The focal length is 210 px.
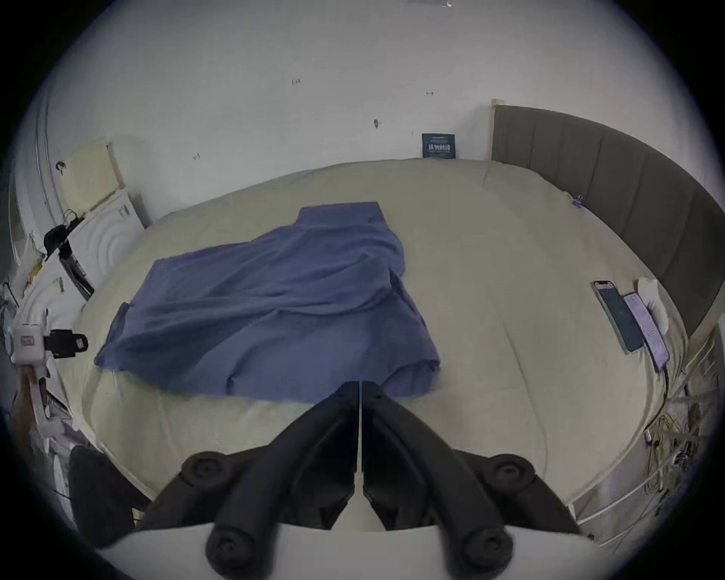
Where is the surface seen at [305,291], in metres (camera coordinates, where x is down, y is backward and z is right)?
(0.002, -0.252, -0.068)

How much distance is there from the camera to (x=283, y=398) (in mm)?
169

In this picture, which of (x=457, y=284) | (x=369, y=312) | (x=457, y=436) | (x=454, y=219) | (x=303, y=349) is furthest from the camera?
(x=454, y=219)

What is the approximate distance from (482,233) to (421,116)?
2.788 ft

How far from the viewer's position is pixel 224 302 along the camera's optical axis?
0.26m

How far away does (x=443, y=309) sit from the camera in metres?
0.24

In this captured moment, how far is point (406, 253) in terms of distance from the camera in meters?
0.32

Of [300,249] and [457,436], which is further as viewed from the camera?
[300,249]

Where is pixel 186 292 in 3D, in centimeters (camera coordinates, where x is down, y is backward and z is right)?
(0.4, -29.8, -31.2)

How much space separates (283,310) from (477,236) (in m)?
0.32

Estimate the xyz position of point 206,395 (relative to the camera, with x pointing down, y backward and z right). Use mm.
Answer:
(117, -177, -173)

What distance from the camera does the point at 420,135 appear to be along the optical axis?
84.0 cm

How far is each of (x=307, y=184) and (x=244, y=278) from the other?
507 mm

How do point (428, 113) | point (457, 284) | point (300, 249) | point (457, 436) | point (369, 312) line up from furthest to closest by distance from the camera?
1. point (428, 113)
2. point (300, 249)
3. point (457, 284)
4. point (369, 312)
5. point (457, 436)

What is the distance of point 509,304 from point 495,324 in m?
0.04

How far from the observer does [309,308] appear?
0.750ft

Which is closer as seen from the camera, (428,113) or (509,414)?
(509,414)

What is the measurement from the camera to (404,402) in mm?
169

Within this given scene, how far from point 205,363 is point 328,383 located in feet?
0.46

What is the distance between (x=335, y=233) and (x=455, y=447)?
32.3cm

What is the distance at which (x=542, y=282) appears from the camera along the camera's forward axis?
0.786 ft

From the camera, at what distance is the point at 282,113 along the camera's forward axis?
73.1cm

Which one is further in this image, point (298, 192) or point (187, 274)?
point (298, 192)
